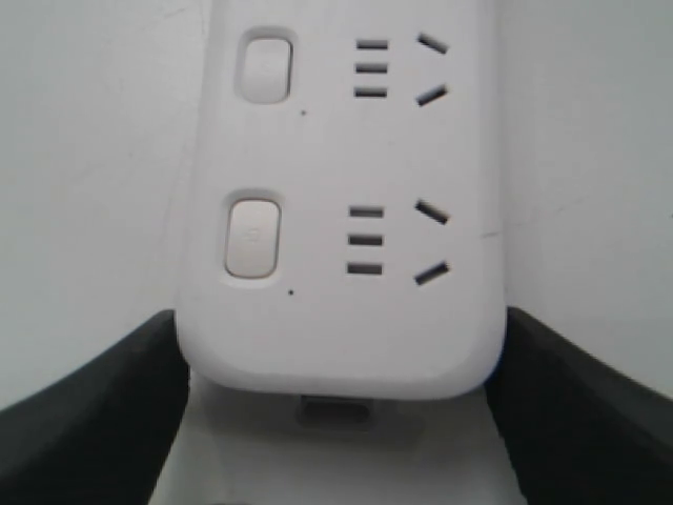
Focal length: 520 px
Say the depth of the strip at 337,158.
(1) 10.2 centimetres
(2) 6.2 centimetres
=> 1
Which is the closer of the two, the spot at pixel 615,64 or the spot at pixel 488,110?
(1) the spot at pixel 488,110
(2) the spot at pixel 615,64
=> 1
How far away does the spot at pixel 602,225 sit from the point where this was shot?
(1) 14.3 centimetres
(2) 4.3 centimetres
(3) 7.8 centimetres
=> 1
How far from the camera would you say the spot at pixel 354,461 is?
(1) 23.8 centimetres
(2) 7.0 centimetres
(3) 12.9 centimetres
(4) 3.8 centimetres
=> 3
how far past the spot at pixel 354,34 is the spot at pixel 583,78, depth-wise
(1) 9.9 centimetres
(2) 2.1 centimetres
(3) 4.6 centimetres
=> 3
Measure the spot at pixel 354,34 to the strip at 337,158, straight line.
(1) 1.4 centimetres
(2) 0.7 centimetres
(3) 2.8 centimetres
=> 3
